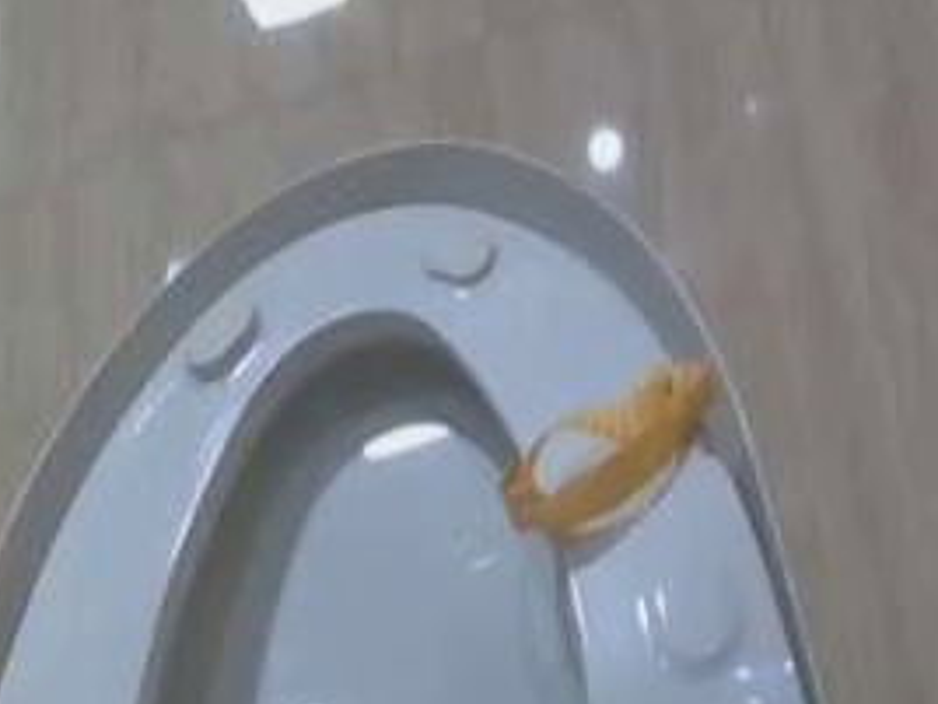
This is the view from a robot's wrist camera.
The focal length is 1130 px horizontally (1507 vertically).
length the yellow tag please
Use centimetres.
9.2

